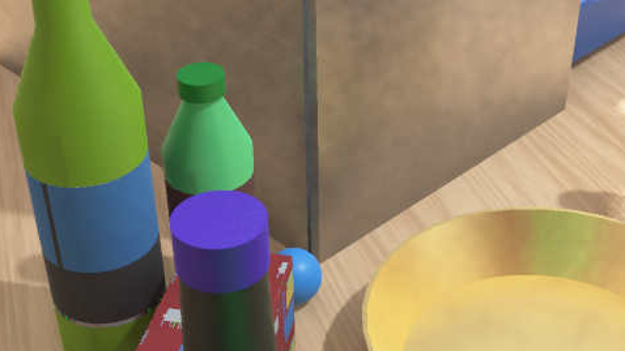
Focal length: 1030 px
Compare the depth of the bottle seen at (85, 157) and the pan seen at (565, 335); which is closer to the camera? Reply in plain English.
From the camera's viewpoint, the closer of the bottle seen at (85, 157) and the pan seen at (565, 335) is the bottle.
Compare the depth of the spot at (582, 183) and the spot at (93, 234); which is closer to the camera? Reply in plain English.
From the camera's viewpoint, the closer of the spot at (582, 183) and the spot at (93, 234) is the spot at (93, 234).
Compare the depth of the spot at (624, 264) and the spot at (219, 265); which is closer to the camera? Reply in plain English.
From the camera's viewpoint, the closer of the spot at (624, 264) and the spot at (219, 265) is the spot at (219, 265).
Compare the depth of the spot at (360, 228) and the spot at (247, 294); which is closer to the camera? Reply in plain English.
From the camera's viewpoint, the closer of the spot at (360, 228) and the spot at (247, 294) is the spot at (247, 294).
How far into the scene is the spot at (433, 99), counting from the camera? [mm] Reply in plain English.
The image puts the spot at (433, 99) at a depth of 786 millimeters.
How far is the pan seen at (565, 335) to the bottle seen at (85, 157)? [mm] Reply in plain English.
The bottle seen at (85, 157) lies at a distance from the pan seen at (565, 335) of about 339 millimeters.
how far is the spot at (93, 234) from the spot at (582, 183) in real life
[mm] Reply in plain English.
Measured point to point, the spot at (582, 183) and the spot at (93, 234) are 422 millimeters apart.
